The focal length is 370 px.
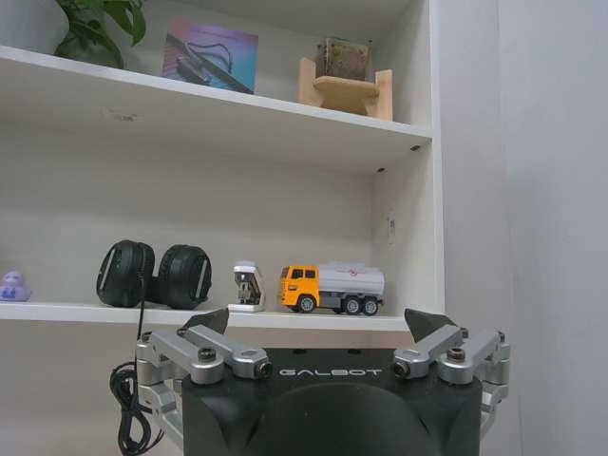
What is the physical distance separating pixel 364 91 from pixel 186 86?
0.350 m

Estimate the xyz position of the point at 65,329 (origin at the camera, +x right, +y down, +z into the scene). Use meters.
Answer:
(-0.429, 0.182, 0.673)

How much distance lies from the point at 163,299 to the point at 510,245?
0.888 meters

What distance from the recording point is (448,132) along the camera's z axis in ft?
3.313

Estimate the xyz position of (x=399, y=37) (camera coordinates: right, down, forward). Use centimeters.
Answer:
(22.7, -44.1, 85.1)

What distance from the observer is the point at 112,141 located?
0.749m

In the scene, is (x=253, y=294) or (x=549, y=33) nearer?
(x=253, y=294)

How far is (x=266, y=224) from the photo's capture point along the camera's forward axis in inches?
32.15

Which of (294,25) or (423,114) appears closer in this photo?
(423,114)

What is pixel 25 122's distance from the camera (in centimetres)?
68.7

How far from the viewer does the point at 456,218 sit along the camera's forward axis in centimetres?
96.8

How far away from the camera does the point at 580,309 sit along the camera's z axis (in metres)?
0.797

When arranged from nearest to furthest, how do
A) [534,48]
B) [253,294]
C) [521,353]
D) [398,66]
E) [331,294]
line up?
1. [253,294]
2. [331,294]
3. [398,66]
4. [521,353]
5. [534,48]

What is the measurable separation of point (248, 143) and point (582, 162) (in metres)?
0.745

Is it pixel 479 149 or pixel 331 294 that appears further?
pixel 479 149

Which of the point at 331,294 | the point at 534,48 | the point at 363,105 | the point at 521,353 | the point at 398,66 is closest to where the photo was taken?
the point at 331,294

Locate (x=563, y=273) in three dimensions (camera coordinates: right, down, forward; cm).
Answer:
(60.0, 9.9, 84.4)

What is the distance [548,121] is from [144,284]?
3.269 ft

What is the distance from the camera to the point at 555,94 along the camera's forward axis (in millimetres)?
922

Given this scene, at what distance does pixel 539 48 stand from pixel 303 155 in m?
0.730

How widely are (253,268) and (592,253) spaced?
0.722m

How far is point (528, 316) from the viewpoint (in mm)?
913

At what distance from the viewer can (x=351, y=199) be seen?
88.4cm
